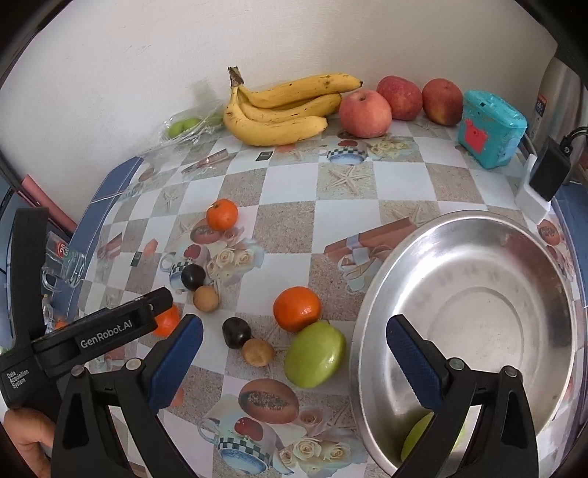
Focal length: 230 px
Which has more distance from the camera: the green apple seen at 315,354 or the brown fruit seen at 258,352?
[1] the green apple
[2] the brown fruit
2
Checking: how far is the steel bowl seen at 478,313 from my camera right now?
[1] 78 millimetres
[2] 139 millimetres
2
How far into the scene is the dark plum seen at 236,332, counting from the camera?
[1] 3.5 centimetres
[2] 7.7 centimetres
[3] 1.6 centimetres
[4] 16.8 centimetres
4
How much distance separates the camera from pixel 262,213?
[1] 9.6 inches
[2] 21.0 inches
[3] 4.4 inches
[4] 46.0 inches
1
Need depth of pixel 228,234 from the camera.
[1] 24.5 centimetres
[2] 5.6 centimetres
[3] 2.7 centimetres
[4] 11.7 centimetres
1
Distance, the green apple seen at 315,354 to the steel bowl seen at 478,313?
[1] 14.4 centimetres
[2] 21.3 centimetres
1
